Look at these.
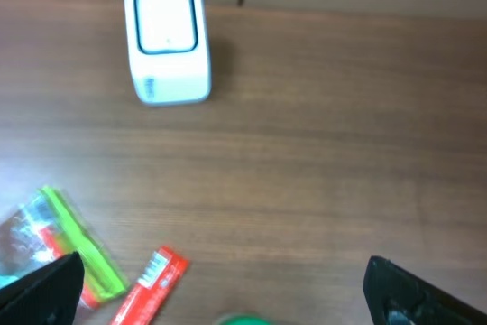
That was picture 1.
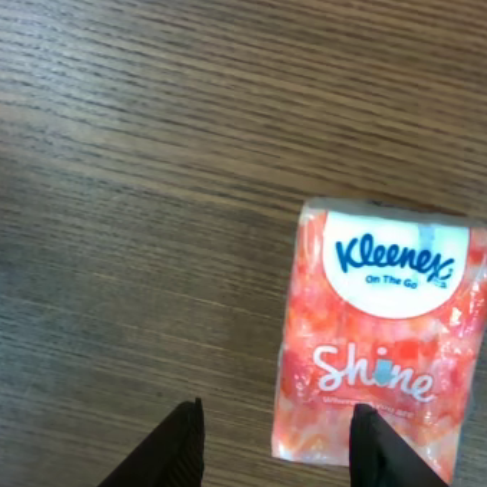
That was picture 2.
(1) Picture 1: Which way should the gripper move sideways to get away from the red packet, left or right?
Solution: right
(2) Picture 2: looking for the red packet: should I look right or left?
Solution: right
